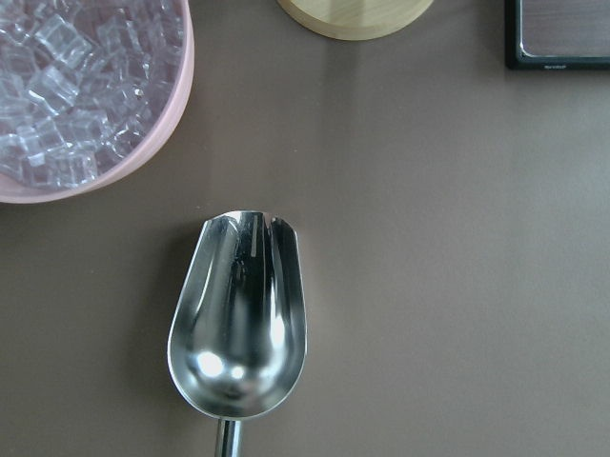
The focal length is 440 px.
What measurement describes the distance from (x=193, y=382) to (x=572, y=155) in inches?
13.10

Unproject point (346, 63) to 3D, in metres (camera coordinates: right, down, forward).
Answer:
(0.032, -0.129, 0.348)

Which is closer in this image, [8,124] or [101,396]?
[8,124]

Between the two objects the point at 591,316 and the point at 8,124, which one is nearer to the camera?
the point at 8,124

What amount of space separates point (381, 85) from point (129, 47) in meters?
0.186

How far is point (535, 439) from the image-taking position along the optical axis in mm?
342

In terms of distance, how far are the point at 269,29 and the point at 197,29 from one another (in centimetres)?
5.7

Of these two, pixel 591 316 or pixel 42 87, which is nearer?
pixel 42 87

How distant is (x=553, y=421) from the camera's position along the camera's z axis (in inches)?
13.47

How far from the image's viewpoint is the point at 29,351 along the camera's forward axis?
1.158ft

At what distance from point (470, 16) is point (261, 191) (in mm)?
214

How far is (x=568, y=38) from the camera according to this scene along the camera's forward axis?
0.334 metres

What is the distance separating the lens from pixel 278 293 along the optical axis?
0.331 m

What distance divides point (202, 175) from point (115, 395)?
0.620 feet

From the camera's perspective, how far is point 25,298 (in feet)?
1.160

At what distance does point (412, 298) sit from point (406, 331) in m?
0.027

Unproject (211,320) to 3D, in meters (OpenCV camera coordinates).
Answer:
(-0.070, 0.069, 0.326)

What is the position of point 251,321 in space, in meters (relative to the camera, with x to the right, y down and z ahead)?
(-0.041, 0.071, 0.332)

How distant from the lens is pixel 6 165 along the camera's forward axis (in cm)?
28.9

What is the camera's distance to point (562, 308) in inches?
13.48

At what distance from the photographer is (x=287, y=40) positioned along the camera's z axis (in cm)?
34.9
